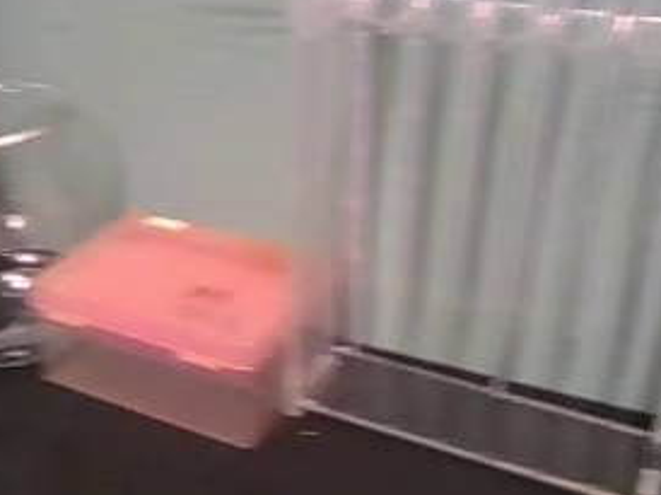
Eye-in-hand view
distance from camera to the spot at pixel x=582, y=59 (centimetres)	37.3
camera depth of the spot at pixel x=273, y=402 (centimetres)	41.1
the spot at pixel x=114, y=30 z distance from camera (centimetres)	45.7
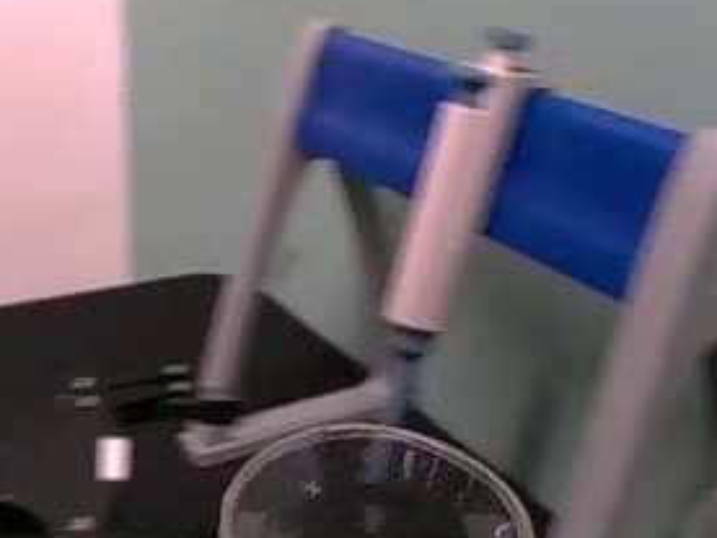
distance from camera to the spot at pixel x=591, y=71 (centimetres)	53.8
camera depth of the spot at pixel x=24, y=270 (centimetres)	113.8
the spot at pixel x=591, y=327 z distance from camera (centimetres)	57.5
